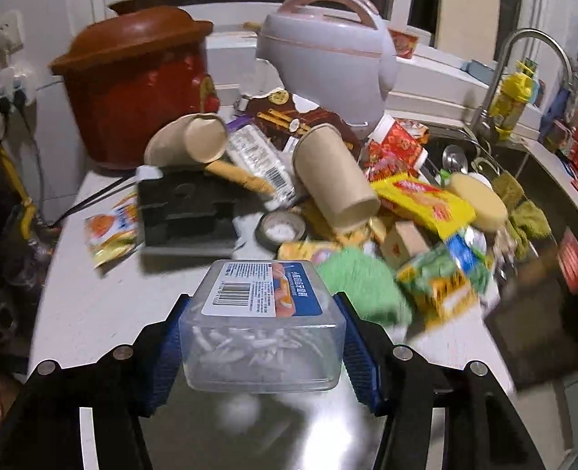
farther from lens, the counter at pixel (80, 299) or the surface at (361, 112) = surface at (361, 112)
the surface at (166, 386) vs the surface at (333, 226) farther = surface at (333, 226)
the surface at (175, 100) z-depth (cm) = 28.3
the surface at (247, 121) depth (from camera) (cm) = 31.1
the surface at (294, 188) z distance from camera (cm) = 29.9
the surface at (227, 250) camera distance (cm) = 25.0
